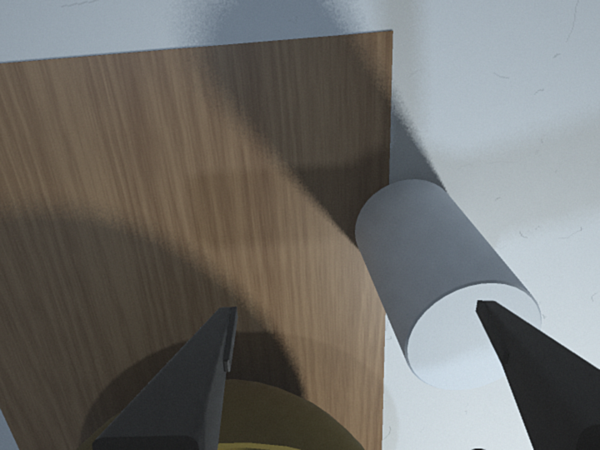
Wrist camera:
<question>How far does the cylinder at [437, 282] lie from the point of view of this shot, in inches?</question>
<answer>About 7.9 in.</answer>
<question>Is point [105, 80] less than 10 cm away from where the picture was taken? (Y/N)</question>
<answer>N.</answer>
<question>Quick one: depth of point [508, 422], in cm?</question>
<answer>About 37.1 cm.</answer>
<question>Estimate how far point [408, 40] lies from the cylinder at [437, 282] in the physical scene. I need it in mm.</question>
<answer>About 108 mm.</answer>
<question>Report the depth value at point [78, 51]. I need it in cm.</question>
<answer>About 22.3 cm.</answer>
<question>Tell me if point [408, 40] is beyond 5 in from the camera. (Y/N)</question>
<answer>Y.</answer>
